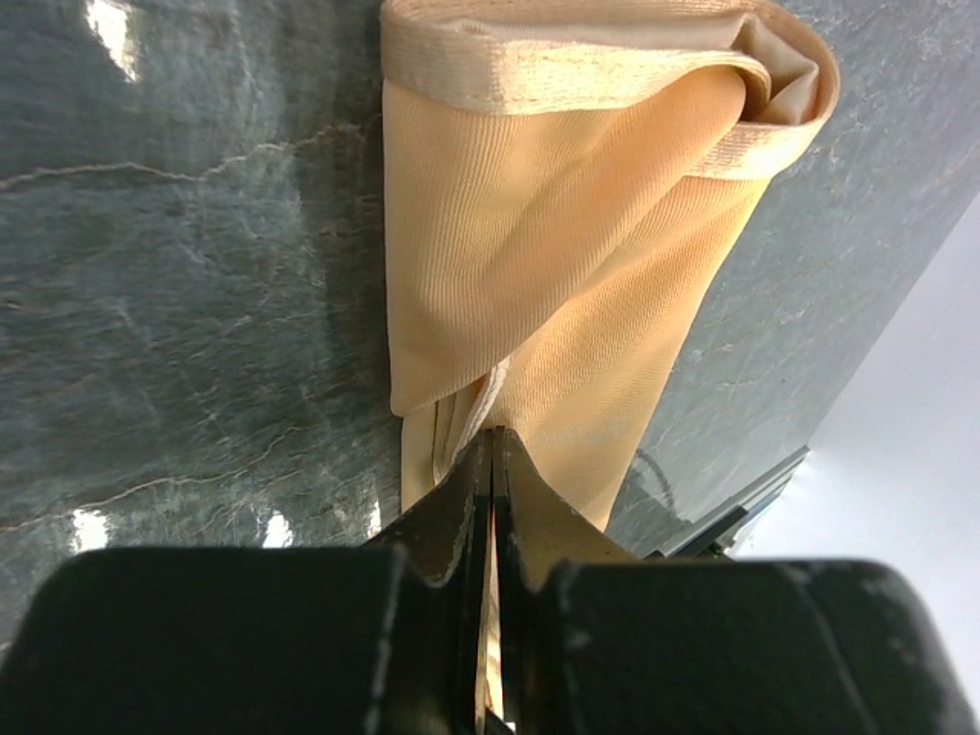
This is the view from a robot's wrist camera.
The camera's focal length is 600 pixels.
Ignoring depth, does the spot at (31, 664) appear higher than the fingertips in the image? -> No
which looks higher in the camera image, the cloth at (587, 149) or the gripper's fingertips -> The cloth at (587, 149)
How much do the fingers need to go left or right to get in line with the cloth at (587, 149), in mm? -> Right: 18 mm
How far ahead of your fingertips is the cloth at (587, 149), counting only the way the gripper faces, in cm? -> 1.9 cm
